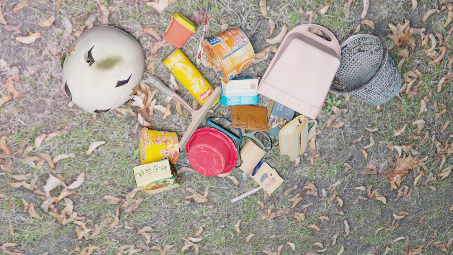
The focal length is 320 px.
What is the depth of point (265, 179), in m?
1.25
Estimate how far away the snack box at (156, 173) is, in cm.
107.1
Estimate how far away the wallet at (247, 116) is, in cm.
111.8
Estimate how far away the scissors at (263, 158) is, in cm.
119.3
